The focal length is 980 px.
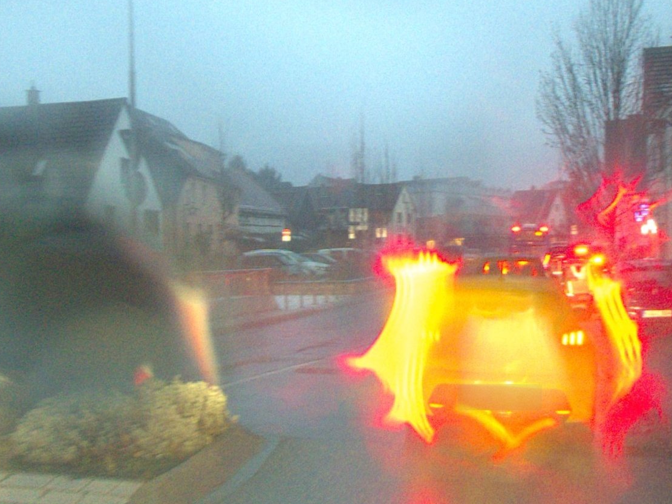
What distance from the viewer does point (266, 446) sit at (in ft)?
26.9

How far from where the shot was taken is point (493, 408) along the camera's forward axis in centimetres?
829

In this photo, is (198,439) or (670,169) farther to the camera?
(670,169)

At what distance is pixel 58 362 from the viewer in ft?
26.9

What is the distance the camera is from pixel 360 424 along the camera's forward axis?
938 cm

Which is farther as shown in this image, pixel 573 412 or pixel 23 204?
pixel 23 204

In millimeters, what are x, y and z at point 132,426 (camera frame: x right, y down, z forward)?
(-1663, 1364, 7906)

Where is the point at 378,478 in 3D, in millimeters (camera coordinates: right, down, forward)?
(304, 1550, 6996)

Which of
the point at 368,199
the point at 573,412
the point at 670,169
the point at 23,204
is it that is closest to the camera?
the point at 573,412

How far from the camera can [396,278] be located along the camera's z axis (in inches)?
1716

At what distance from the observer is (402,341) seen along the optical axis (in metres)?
8.52

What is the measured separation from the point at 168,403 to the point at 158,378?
279 mm

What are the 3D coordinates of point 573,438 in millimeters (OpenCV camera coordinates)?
(1987, 1484, 8213)

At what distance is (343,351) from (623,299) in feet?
19.8

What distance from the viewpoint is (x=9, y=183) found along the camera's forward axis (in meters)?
48.8

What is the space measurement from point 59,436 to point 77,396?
45 cm

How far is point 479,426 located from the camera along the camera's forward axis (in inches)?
325

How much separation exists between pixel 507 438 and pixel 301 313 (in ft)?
56.1

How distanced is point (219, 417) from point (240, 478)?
823 mm

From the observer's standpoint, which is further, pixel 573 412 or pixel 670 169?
pixel 670 169

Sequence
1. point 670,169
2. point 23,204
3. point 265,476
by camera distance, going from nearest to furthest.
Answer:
point 265,476 < point 670,169 < point 23,204

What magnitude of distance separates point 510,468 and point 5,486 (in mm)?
4055

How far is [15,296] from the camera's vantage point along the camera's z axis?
9984 millimetres
